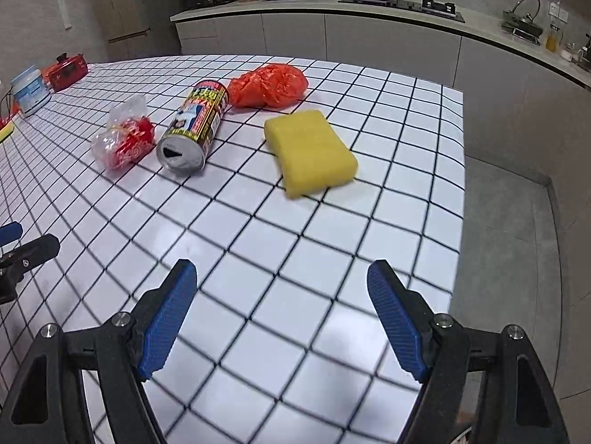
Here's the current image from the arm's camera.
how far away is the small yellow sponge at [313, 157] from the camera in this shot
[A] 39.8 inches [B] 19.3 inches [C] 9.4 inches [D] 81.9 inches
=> C
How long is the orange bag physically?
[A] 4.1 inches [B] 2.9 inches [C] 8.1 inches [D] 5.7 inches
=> A
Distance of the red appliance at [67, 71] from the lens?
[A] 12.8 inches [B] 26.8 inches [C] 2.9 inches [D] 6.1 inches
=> B
